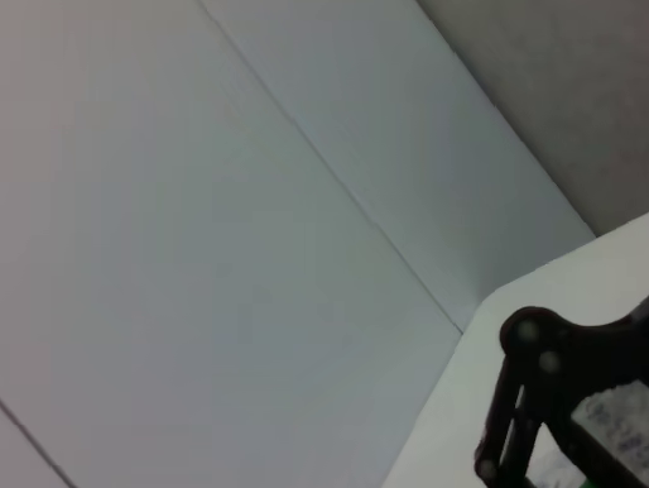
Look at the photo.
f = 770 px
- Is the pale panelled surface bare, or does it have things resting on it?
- The pale panelled surface is bare.
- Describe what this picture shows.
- A tilted, slightly blurry view shows plain pale panels with thin dark seams, a grey-brown area in the top right corner, and a black jointed gripper part in front of a white surface at the lower right.
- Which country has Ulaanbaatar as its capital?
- Mongolia
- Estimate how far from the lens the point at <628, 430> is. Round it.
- Around 18 cm
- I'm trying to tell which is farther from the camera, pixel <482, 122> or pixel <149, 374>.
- Pixel <482, 122>
